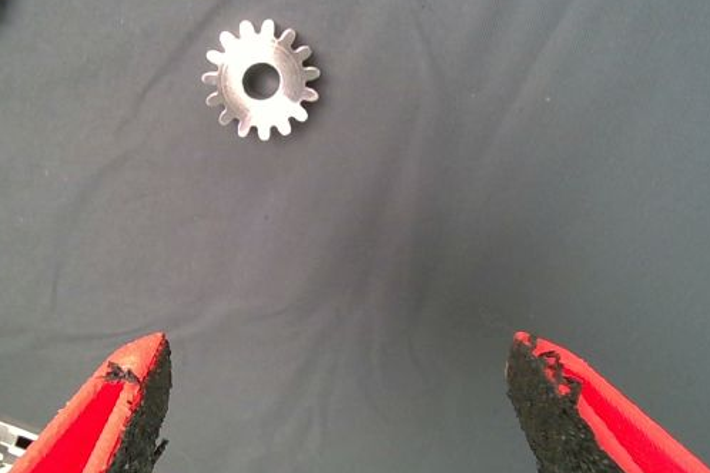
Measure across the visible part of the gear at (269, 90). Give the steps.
True size ≈ 5.1 cm
Endpoints: (220, 36), (297, 120)
Apparent size = √((297 − 220)² + (120 − 36)²) = 114 px
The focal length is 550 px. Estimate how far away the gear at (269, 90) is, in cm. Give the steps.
Distance = focal length × true size / apparent size = 550 × 5.1 / 114 = 24.6 cm
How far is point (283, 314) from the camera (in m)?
0.294
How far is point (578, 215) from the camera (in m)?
0.271
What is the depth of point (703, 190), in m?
0.265
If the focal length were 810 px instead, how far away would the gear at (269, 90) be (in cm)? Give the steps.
Distance = focal length × true size / apparent size = 810 × 5.1 / 114 = 36.2 cm
